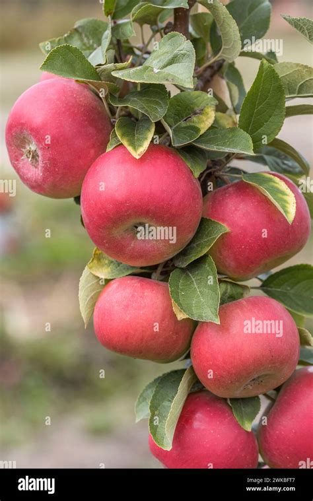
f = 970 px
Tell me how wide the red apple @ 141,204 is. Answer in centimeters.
Probably around 7.6cm.
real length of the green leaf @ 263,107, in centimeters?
Best guess, 5.5cm.
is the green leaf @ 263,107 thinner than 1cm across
No.
